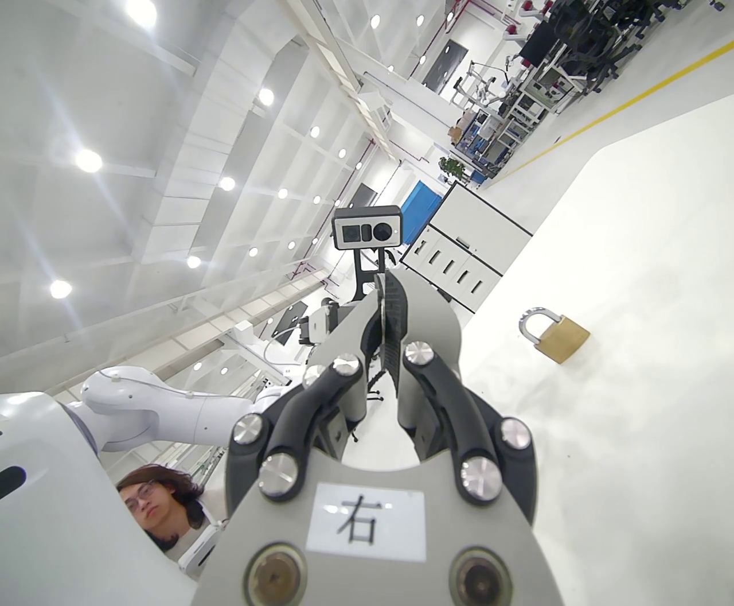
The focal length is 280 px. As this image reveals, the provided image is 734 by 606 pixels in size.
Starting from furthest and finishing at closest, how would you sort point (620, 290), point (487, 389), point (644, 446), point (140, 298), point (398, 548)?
point (140, 298), point (487, 389), point (620, 290), point (644, 446), point (398, 548)

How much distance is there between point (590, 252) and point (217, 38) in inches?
146.16

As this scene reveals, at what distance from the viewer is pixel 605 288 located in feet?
0.906

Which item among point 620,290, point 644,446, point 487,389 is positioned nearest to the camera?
point 644,446

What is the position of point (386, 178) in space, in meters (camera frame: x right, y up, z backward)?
(0.375, 2.380, -6.026)

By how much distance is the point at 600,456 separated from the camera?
0.185 m

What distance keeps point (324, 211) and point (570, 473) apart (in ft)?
21.042

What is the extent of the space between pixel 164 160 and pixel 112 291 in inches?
67.17

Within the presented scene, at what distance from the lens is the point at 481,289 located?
2.015 meters

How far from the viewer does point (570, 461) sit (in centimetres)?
20.4

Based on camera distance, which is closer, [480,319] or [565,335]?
[565,335]

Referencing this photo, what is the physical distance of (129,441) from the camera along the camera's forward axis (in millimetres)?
437

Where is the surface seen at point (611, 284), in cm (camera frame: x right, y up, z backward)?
(24.7, 0.3, -27.3)

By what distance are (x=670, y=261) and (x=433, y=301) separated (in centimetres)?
26.0

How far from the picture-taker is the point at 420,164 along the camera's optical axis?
5856 mm

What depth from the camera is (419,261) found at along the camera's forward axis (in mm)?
2101

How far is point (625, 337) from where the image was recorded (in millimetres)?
223

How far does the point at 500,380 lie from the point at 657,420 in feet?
0.658

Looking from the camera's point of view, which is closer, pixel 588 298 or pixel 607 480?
pixel 607 480

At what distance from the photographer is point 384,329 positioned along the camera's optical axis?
0.394 ft

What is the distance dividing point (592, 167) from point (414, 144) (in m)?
6.078

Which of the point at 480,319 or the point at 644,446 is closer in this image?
the point at 644,446

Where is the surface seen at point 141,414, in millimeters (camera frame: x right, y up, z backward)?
(-387, -215, -438)
